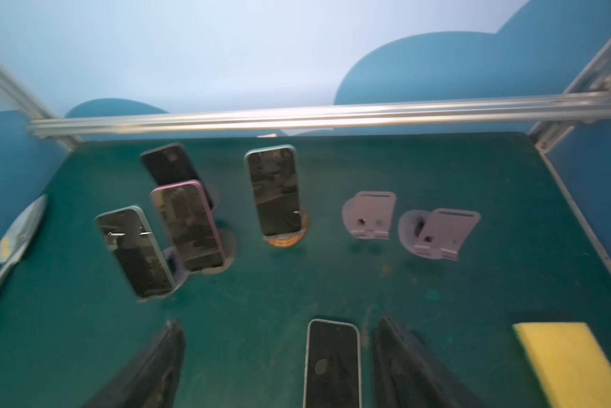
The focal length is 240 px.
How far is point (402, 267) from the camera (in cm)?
38.3
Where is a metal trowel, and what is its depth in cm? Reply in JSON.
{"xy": [15, 242], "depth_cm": 51.7}
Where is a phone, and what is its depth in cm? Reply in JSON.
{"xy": [333, 400], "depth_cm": 30.6}
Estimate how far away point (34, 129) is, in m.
0.624
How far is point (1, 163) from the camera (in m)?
0.567
